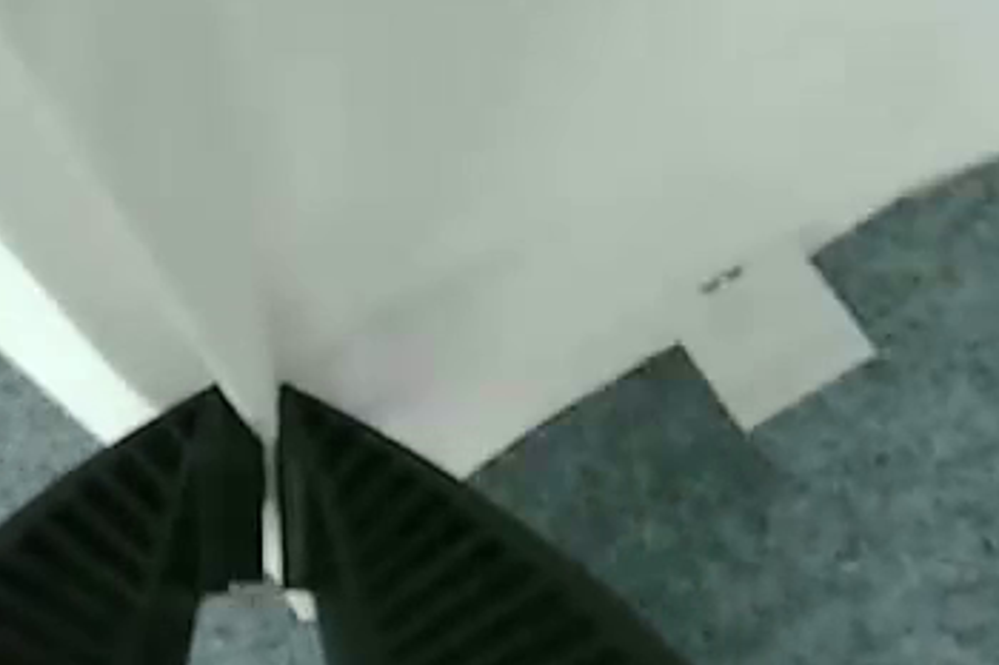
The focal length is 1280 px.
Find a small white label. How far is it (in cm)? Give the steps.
Position in the image: (772, 332)
Endpoints: (705, 377), (833, 292)
Size in pixels = √((833 - 705)² + (377 - 292)²) = 154 px
Actual size ≈ 2.1 cm
Depth = focal length · actual size / size in pixels = 1280 · 2.1 / 154 = 17.5 cm
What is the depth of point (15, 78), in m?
0.149
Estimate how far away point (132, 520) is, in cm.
10.8
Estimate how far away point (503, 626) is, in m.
0.096
